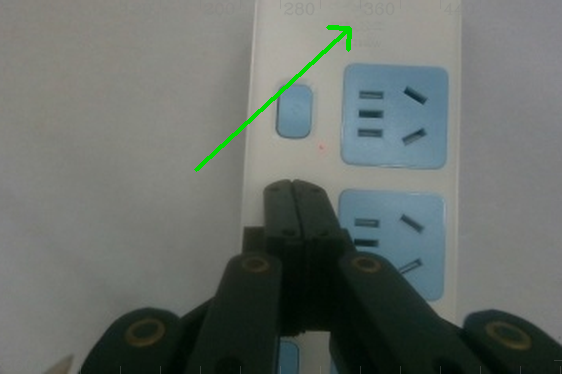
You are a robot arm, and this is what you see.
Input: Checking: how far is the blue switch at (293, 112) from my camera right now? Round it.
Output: 11 cm
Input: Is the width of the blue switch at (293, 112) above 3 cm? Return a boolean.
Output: false
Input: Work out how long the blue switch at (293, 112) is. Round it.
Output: 2 cm
